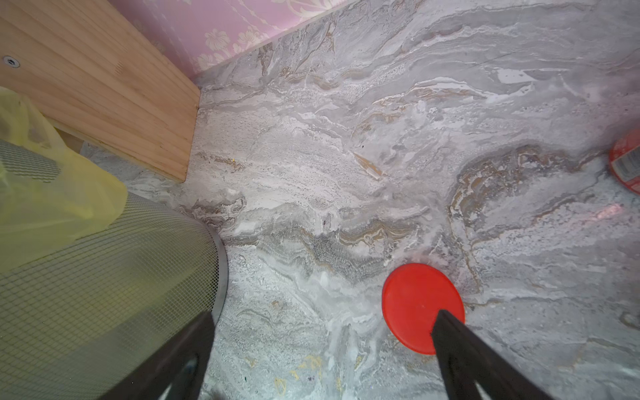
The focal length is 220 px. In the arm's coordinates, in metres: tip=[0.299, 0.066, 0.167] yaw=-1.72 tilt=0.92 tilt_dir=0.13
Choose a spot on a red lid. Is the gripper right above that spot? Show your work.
Red lid: at (419, 304)
Where the gripper would land: (372, 311)
Offset right in the image ≈ 0.045 m
Offset up in the image ≈ 0.007 m
Image right, in the arm's axes = (cos(yaw), sin(yaw)) = (cos(-1.72), sin(-1.72)) = (-0.149, -0.989)
Image up, in the arm's axes = (-sin(yaw), cos(yaw)) = (0.989, -0.149)
Move = offset right * image right + offset up * image up = 0.045 * (-0.149, -0.989) + 0.007 * (0.989, -0.149) = (0.000, -0.046) m
Goal = tip + move = (0.299, 0.066) + (0.000, -0.046) = (0.299, 0.020) m
Length of the move = sqrt(0.000^2 + (-0.046)^2) = 0.046 m
Lined up (within 0.02 m)? 0.046 >= 0.02, so no
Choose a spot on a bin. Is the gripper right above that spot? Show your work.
Bin: at (103, 294)
Where the gripper would land: (372, 311)
Offset right in the image ≈ -0.186 m
Offset up in the image ≈ 0.011 m
Image right, in the arm's axes = (cos(yaw), sin(yaw)) = (cos(-1.72), sin(-1.72)) = (-0.149, -0.989)
Image up, in the arm's axes = (-sin(yaw), cos(yaw)) = (0.989, -0.149)
Move = offset right * image right + offset up * image up = -0.186 * (-0.149, -0.989) + 0.011 * (0.989, -0.149) = (0.039, 0.182) m
Goal = tip + move = (0.299, 0.066) + (0.039, 0.182) = (0.338, 0.248) m
Length of the move = sqrt(0.039^2 + 0.182^2) = 0.186 m
Lined up (within 0.02 m)? 0.186 >= 0.02, so no
